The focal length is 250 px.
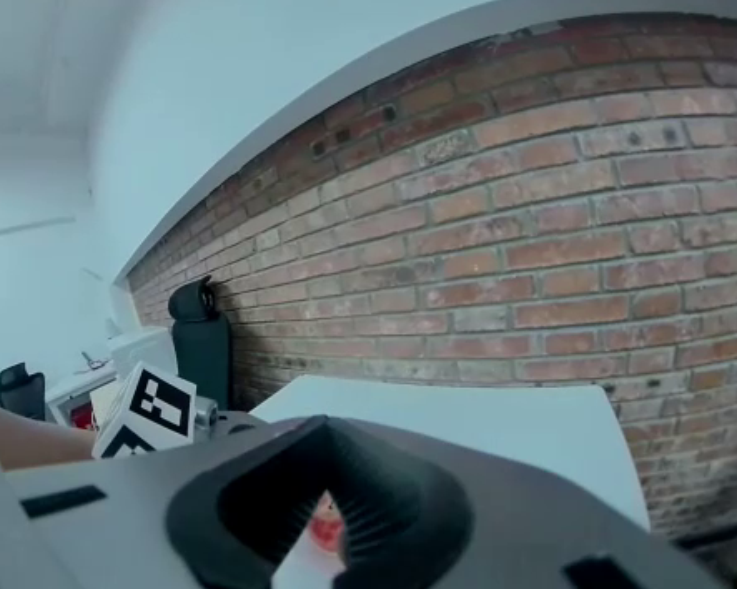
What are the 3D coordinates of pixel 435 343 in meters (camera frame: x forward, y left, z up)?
(0.549, -0.149, -0.108)

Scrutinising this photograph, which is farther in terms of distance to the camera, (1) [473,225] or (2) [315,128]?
(2) [315,128]

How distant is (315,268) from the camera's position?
0.647m

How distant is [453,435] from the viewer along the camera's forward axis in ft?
1.341

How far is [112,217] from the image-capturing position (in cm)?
110.1

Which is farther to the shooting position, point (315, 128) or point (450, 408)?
point (315, 128)

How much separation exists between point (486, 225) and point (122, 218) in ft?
5.556

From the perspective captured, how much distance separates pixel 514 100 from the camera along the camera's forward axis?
35.8 centimetres

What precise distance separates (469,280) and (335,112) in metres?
0.478

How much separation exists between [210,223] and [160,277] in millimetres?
713

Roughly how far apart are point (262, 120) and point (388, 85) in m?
0.274

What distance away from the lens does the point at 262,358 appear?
0.855m

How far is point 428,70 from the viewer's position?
1.311ft

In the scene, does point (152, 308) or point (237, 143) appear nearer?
point (237, 143)

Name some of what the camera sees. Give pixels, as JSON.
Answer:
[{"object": "apple", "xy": [328, 526]}]

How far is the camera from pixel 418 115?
438 millimetres

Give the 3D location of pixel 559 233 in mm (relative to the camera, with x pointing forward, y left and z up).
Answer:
(390, -340, 107)

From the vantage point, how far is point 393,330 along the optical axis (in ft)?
1.928
